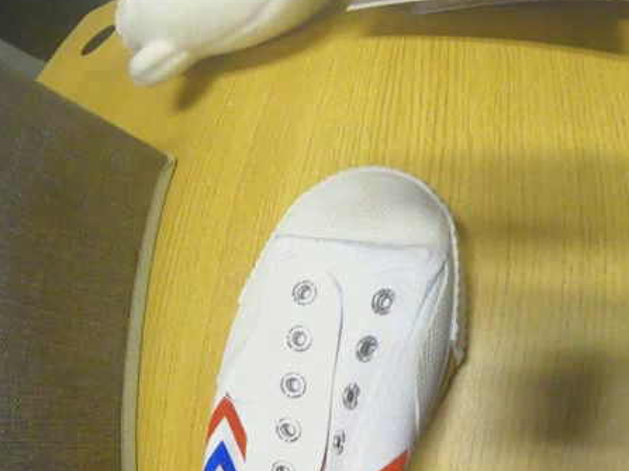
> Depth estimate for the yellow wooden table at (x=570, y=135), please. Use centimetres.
Approx. 18.0 cm.
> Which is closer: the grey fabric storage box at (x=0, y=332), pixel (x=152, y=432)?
The grey fabric storage box at (x=0, y=332).
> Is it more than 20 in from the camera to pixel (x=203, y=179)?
No.
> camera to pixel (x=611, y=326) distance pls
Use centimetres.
Approx. 14.1 cm.
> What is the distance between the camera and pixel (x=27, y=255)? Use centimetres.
Approx. 19.0 cm.
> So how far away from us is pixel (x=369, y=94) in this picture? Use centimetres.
Approx. 23.7 cm.
